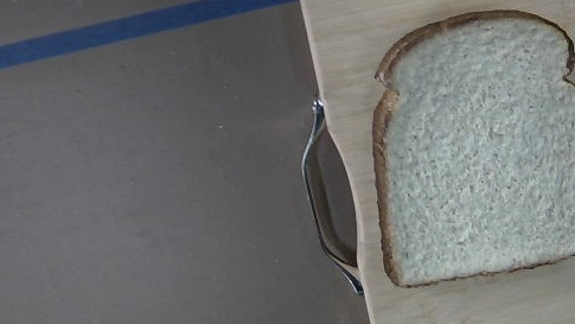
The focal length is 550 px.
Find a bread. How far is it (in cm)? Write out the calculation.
Position in the image: (478, 134)
Endpoints: (468, 13), (492, 273)
Span in pixels = √((492 - 468)² + (273 - 13)²) = 261 px
Actual span ≈ 13.4 cm
Distance from the camera = focal length · actual span / span in pixels = 550 · 13.4 / 261 = 28.2 cm
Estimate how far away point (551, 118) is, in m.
0.268
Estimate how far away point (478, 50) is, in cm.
25.5
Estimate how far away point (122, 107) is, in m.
0.270
